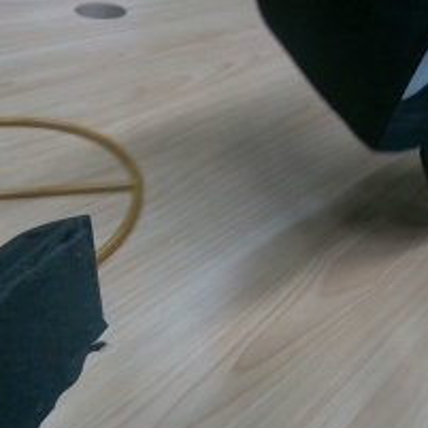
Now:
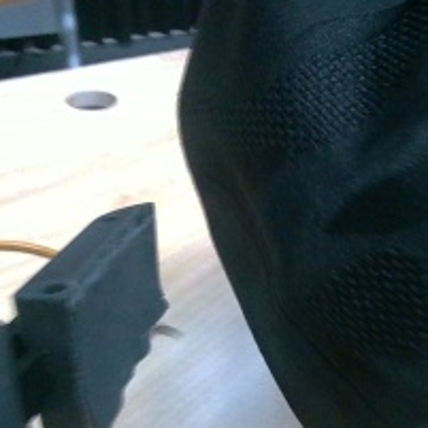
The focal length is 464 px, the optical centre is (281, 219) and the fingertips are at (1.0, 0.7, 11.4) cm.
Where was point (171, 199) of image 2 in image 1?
[187, 91]
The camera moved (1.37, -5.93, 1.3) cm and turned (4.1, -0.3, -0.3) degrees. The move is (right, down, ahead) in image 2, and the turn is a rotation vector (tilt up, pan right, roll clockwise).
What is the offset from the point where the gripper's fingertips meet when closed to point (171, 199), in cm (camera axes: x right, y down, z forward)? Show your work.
In image 1: (187, 91)
Lens distortion: small
With the camera's turn undone = (187, 91) rotated by (-4.1, 0.3, 0.3) degrees = (192, 126)
Shift in y = 126 - 199 = -73 px
Pixels from centre = 126 - 219 = -93 px
Depth = (focal length * move down - pixels from centre * move ahead) / shift = (464 * (-5.93) - (-93) * 1.3) / (-73) = (-2751.52 - (-120.9)) / (-73) = -2630.62 / (-73) = 36.0 cm
Right of the camera = (x - centre x) * depth / focal length = (171 - 281) * 36.0 / 464 = -8.5 cm
Down from the camera = (y - centre y) * depth / focal length = (199 - 219) * 36.0 / 464 = -1.6 cm
From the fingertips = (right, down, depth) - fingertips = (-8.5, -1.6, 36.0) - (1.0, 0.7, 11.4) = (-9.5, -2.3, 24.6) cm
Is that point where the fingertips would close? no
